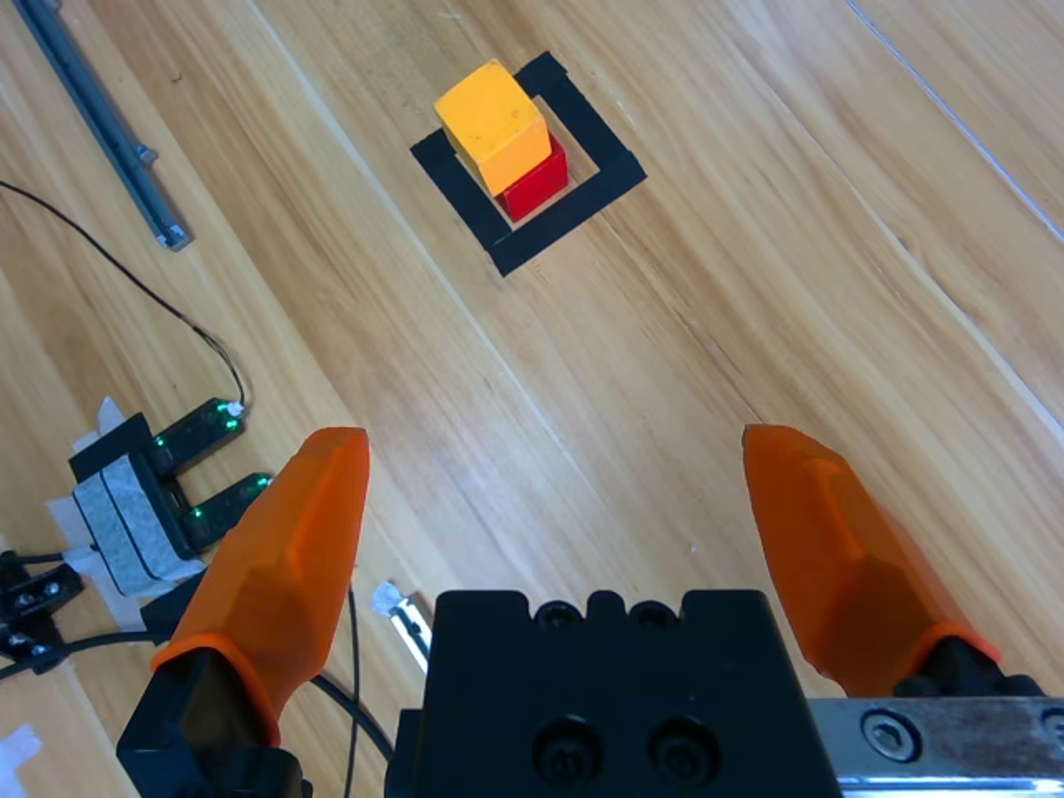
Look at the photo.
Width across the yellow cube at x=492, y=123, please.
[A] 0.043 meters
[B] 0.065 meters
[A] 0.043 meters
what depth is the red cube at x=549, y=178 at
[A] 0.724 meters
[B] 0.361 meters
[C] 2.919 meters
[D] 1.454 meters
[B] 0.361 meters
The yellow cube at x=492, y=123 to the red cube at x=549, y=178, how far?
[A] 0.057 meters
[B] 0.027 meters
[A] 0.057 meters
